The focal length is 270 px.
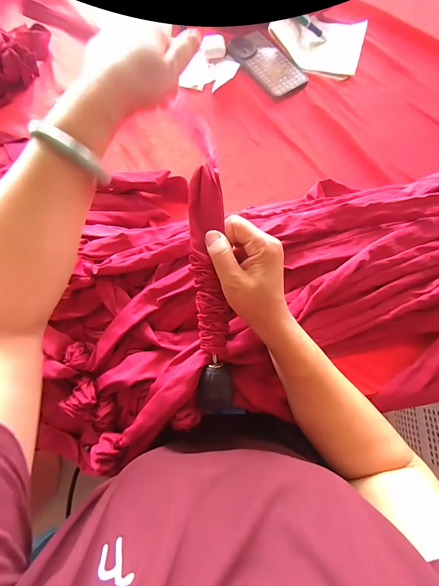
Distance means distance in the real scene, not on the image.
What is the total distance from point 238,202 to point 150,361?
0.897 feet

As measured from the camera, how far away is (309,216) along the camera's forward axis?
361 millimetres

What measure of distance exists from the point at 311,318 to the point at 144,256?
224 millimetres

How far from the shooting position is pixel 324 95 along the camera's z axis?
50.0 centimetres

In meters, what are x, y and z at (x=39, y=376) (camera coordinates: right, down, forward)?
(-0.161, 0.075, 0.244)

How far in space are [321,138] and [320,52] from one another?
19.9 centimetres

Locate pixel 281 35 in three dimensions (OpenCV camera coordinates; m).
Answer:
(0.117, -0.484, 0.515)

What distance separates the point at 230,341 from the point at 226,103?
43.7cm

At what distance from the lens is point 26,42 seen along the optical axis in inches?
19.44

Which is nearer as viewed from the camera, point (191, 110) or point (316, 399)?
point (316, 399)

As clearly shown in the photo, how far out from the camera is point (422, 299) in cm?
34.1

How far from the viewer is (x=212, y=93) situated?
1.654ft

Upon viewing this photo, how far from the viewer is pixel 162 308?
0.342 meters

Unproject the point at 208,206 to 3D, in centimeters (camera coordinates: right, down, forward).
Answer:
(-1.1, -8.6, 27.3)

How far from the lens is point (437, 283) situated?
0.344 m

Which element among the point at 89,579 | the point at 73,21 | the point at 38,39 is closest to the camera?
the point at 89,579

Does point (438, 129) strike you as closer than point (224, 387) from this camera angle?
No

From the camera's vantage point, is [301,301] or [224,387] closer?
[224,387]

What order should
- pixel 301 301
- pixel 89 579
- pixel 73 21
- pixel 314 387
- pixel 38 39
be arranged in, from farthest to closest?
pixel 38 39 > pixel 73 21 > pixel 301 301 > pixel 314 387 > pixel 89 579

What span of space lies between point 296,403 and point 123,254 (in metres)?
0.277

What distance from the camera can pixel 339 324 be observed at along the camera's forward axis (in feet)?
1.162

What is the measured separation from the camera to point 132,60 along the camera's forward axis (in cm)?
23.2

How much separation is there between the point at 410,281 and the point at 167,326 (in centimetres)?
30.9
